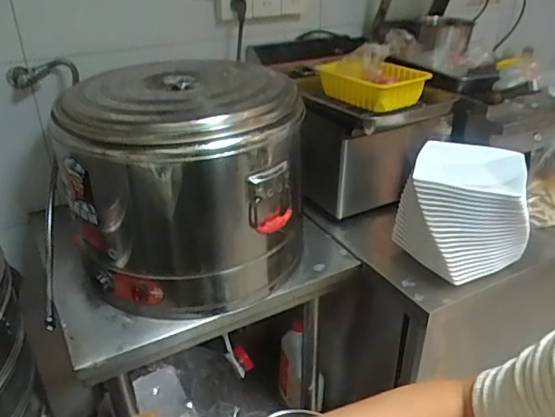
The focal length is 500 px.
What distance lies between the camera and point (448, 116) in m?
1.253

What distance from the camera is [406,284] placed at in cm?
102.7

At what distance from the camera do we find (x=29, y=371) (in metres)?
1.040

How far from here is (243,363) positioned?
1483 millimetres

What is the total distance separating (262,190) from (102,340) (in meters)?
0.391

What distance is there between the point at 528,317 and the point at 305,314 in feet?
1.814

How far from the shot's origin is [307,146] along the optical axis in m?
1.290

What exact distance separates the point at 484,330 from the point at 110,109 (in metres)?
0.950

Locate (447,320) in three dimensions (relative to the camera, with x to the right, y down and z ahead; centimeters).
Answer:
(37.8, 24.9, 111.9)

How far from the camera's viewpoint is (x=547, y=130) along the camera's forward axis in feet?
4.619

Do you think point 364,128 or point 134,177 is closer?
point 134,177

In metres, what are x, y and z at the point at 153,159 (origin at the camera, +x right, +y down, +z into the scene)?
(-0.203, -0.080, 0.825)

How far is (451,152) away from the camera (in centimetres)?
109.8

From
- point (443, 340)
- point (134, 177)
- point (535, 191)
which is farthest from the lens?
point (535, 191)

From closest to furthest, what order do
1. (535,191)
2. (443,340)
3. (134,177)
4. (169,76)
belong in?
1. (134,177)
2. (169,76)
3. (443,340)
4. (535,191)

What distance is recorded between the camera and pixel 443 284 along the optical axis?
1.018m

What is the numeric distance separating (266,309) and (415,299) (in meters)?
0.295

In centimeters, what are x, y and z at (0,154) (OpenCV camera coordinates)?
(-75.9, -14.7, 137.9)

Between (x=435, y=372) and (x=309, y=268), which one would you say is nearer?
(x=309, y=268)

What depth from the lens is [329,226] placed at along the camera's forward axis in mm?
1219

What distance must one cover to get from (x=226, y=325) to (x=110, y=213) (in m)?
0.315

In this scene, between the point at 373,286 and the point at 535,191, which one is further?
the point at 535,191

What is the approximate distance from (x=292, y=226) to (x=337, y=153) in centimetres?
23.1
